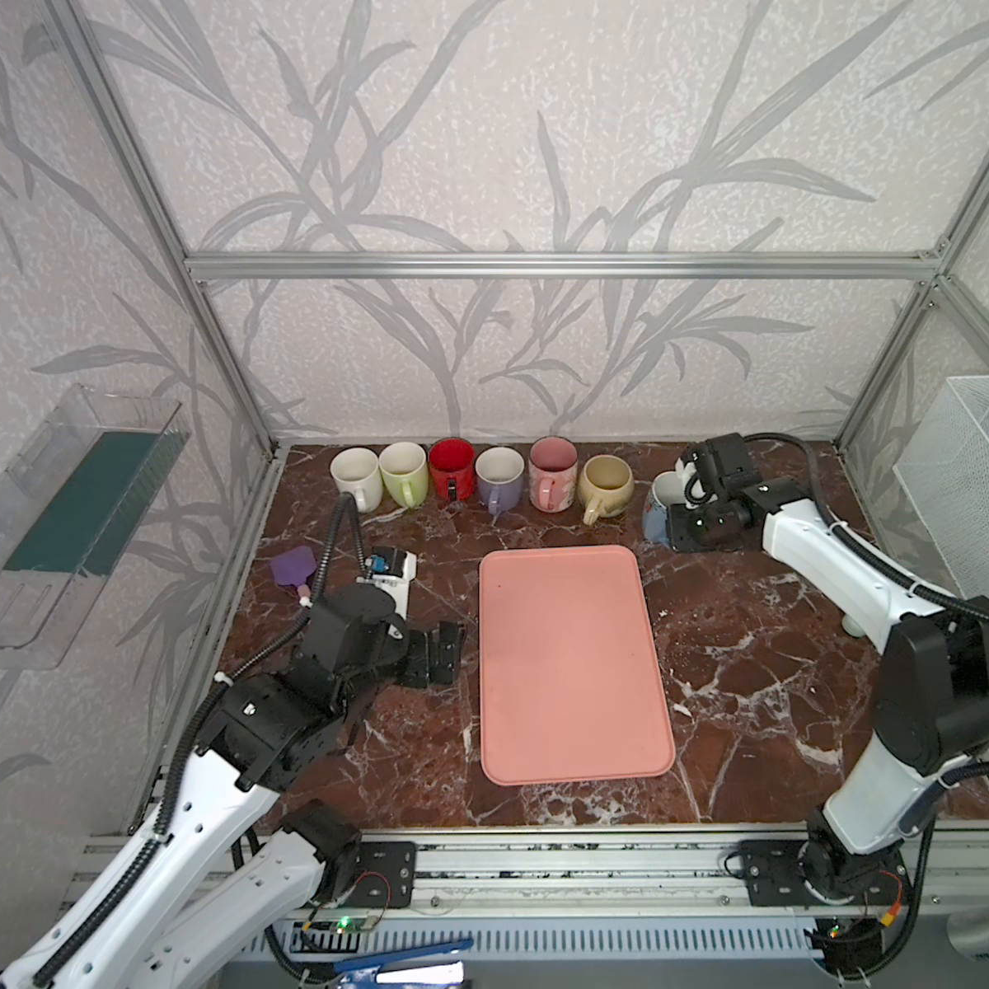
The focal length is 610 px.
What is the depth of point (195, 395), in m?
1.041
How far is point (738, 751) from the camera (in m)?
0.854
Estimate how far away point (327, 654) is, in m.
0.504
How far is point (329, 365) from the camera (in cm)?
114.0
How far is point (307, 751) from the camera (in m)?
0.481
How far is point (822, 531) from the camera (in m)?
0.593
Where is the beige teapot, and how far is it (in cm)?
(605, 481), 110.8 cm
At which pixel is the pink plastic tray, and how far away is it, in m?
(568, 660), 0.932 m
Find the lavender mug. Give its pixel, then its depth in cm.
(500, 471), 112.3 cm
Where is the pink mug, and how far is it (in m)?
(552, 469), 1.031 m
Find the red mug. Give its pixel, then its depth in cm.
(452, 461), 109.8 cm
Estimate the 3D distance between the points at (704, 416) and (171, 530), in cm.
99.7
